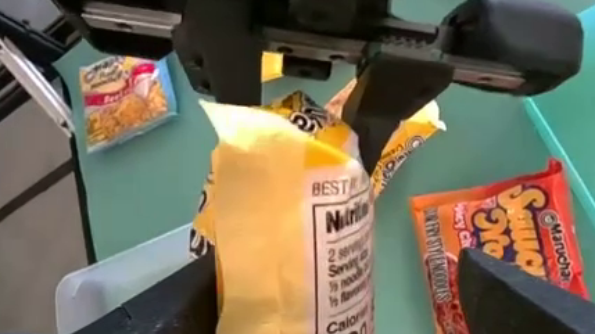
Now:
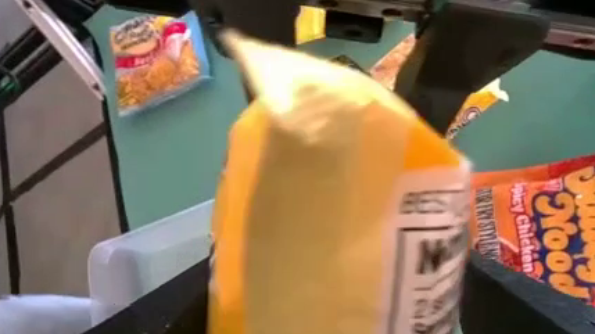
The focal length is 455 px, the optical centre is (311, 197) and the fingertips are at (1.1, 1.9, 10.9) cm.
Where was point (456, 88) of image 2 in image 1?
[388, 116]
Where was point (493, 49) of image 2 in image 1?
[414, 86]
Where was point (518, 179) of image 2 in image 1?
[459, 199]
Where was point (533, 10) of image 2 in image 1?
[444, 56]
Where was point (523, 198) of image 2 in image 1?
[464, 216]
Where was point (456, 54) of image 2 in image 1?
[386, 90]
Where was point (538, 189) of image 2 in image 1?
[476, 207]
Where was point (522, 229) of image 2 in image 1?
[464, 243]
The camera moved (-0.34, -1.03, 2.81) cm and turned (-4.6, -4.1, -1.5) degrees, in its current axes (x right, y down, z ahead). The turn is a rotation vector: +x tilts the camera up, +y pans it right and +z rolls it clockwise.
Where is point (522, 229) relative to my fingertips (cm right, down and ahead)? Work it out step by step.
In image 1: (464, 243)
Lens distortion: small
With the camera's turn undone = (464, 243) rotated by (4.6, 4.1, 1.5) degrees = (499, 212)
Disparity in x = 499 - 522 = -23 px
Pixels from centre = 499 - 311 = 188 px
Depth = (focal length * move right - pixels from centre * move ahead) / disparity = (455 * (-0.34) - 188 * 2.81) / (-23) = (-154.7 - 528.28) / (-23) = -682.98 / (-23) = 29.7 cm
Right of the camera = (x - centre x) * depth / focal length = (522 - 311) * 29.7 / 455 = 13.8 cm
Down from the camera = (y - centre y) * depth / focal length = (229 - 197) * 29.7 / 455 = 2.1 cm
From the fingertips = (right, down, depth) - fingertips = (13.8, 2.1, 29.7) - (1.1, 1.9, 10.9) = (12.7, 0.2, 18.8) cm
Would closing now pinch that exact spot? no
